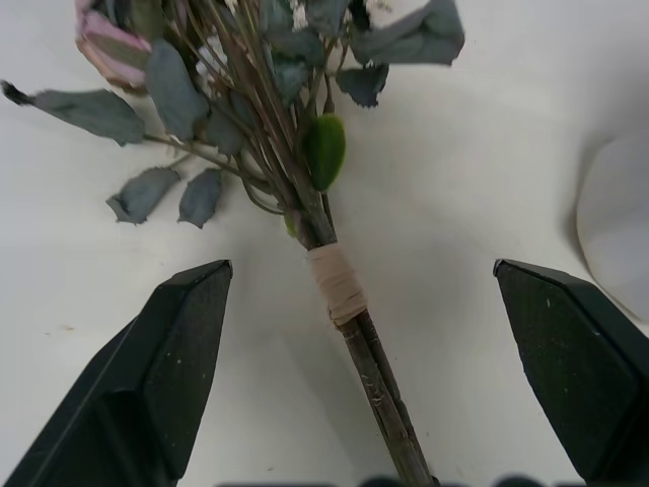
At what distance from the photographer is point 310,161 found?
0.143 metres

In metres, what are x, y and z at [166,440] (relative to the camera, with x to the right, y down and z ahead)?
(-0.026, 0.032, 0.065)

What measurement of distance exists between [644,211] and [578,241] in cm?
3.4

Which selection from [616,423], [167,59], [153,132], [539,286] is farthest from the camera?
[153,132]

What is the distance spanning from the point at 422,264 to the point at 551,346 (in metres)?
0.080

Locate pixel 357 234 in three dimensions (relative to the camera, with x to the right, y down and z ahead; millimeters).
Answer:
(13, -5, 161)

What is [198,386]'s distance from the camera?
0.259 ft

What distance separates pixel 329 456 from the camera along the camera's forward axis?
0.135m

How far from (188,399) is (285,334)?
0.075 metres

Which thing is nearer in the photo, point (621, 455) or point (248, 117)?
point (621, 455)

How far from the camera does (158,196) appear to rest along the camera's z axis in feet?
0.518

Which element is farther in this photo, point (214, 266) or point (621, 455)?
point (214, 266)

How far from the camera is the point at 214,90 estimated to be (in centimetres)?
13.7

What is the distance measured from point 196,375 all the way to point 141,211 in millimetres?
98

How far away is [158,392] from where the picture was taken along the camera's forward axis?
0.205 feet

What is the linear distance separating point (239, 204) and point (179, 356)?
10.1 cm

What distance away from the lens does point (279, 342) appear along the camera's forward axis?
14.6cm

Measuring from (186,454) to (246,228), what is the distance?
99mm

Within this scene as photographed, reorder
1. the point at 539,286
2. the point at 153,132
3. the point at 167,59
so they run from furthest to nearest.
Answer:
the point at 153,132
the point at 167,59
the point at 539,286

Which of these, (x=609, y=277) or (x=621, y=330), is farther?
(x=609, y=277)

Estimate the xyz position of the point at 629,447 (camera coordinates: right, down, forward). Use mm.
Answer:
(47, 31, 61)

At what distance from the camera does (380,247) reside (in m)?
0.160

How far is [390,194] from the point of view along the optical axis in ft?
0.549
